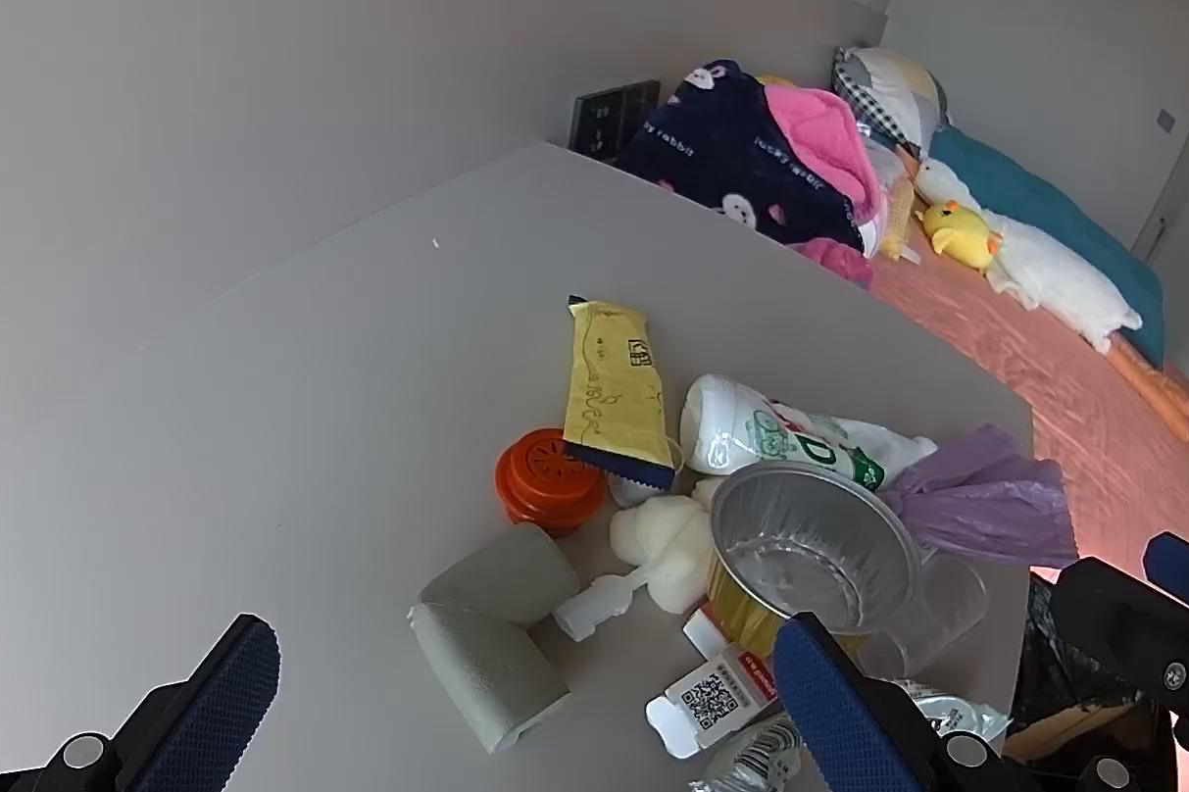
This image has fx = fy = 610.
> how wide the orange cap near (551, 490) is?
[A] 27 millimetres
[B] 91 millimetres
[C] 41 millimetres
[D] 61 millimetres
C
